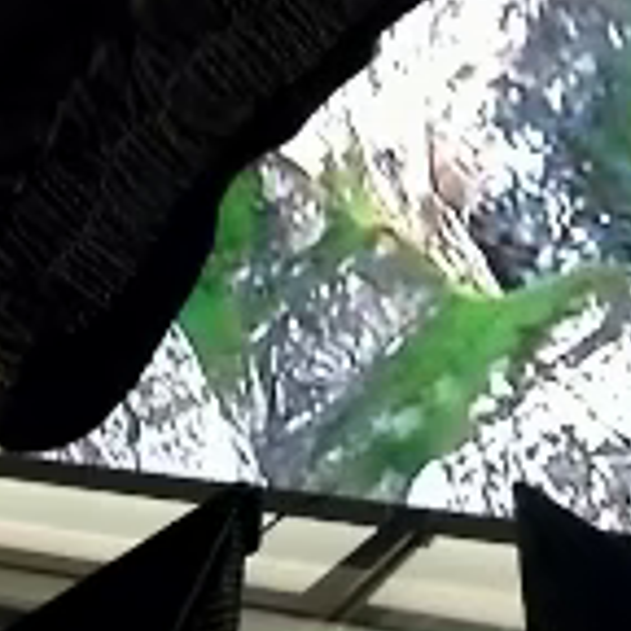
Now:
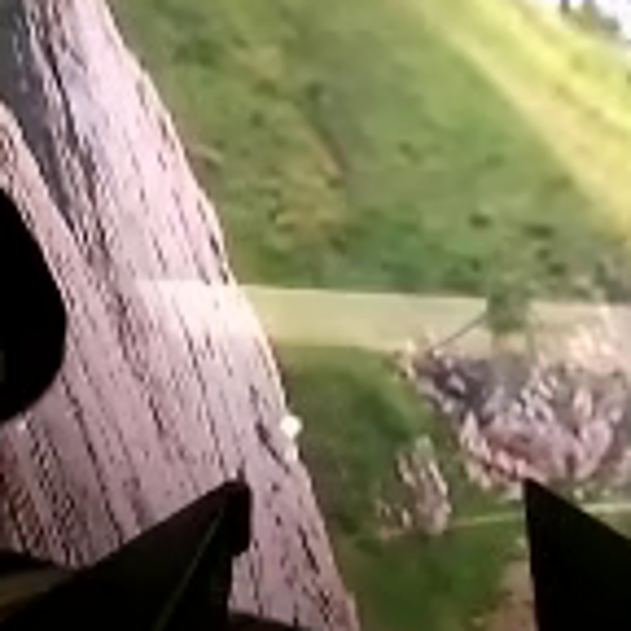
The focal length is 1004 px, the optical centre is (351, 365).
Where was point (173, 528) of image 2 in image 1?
on the gripper
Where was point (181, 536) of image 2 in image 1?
on the gripper
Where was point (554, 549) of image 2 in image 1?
on the gripper
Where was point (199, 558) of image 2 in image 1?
on the gripper
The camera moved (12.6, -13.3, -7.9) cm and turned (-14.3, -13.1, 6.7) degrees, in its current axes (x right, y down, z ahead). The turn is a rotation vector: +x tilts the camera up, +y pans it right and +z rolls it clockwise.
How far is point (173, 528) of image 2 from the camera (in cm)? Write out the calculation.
In image 1: it moves with the camera, so can't triangulate
Depth ≈ 14.4 cm
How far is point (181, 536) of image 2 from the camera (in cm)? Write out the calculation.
In image 1: it moves with the camera, so can't triangulate
Depth ≈ 13.9 cm
